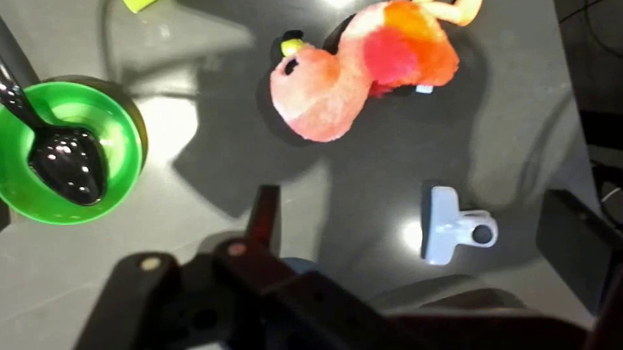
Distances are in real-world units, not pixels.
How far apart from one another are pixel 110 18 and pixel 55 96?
84 mm

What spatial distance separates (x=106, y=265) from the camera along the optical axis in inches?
18.51

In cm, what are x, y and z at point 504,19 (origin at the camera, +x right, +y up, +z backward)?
(21.0, 17.0, -51.5)

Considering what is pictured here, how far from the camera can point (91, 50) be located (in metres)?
0.433

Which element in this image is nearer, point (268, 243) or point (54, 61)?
point (268, 243)

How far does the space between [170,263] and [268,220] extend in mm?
31

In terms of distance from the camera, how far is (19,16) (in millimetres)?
417

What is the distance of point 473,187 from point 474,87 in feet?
0.371

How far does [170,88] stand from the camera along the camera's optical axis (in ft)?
1.487

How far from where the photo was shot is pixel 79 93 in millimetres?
418

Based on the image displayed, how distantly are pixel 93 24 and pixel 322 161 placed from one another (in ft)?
0.811

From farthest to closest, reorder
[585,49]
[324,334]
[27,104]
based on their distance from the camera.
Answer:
[585,49], [27,104], [324,334]

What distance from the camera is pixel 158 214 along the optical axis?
47.2 cm

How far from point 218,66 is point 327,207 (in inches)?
7.13

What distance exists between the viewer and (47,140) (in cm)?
41.5

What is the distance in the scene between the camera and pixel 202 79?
1.501 ft

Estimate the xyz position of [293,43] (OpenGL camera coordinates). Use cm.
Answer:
(-1.7, 12.4, -44.7)

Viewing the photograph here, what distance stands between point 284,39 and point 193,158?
5.72 inches

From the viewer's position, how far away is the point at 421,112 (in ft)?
1.686

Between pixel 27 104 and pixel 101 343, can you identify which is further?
pixel 27 104

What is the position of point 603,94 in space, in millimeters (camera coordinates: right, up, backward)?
(1010, 280, -1634)

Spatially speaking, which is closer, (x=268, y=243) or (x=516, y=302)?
(x=268, y=243)

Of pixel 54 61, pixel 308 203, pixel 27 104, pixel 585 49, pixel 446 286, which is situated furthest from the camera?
pixel 585 49
